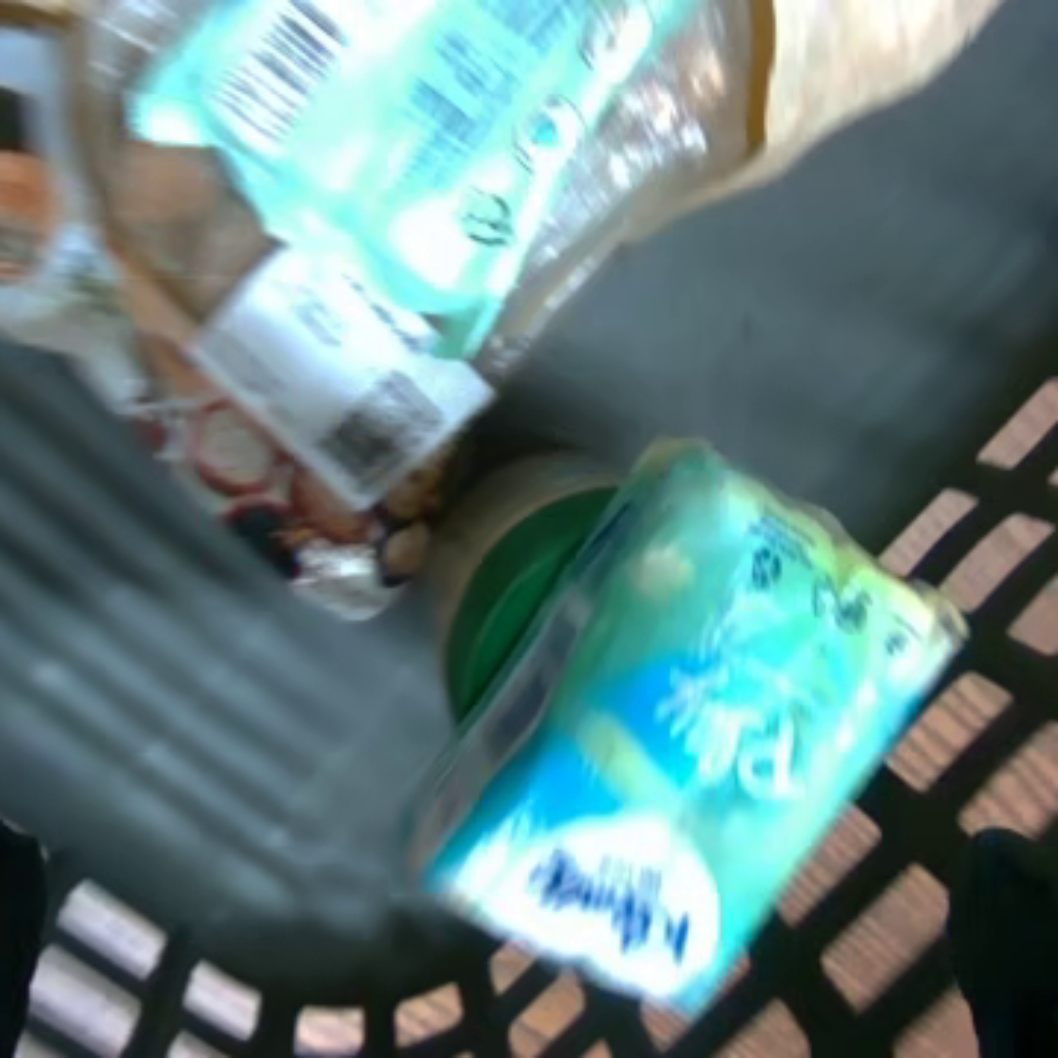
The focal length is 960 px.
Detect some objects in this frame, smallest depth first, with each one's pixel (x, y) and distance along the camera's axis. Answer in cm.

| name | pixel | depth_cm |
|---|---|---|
| teal tissue packet | [718, 668] | 13.2 |
| teal tissue packet | [421, 148] | 16.8 |
| green cylindrical container | [501, 551] | 17.2 |

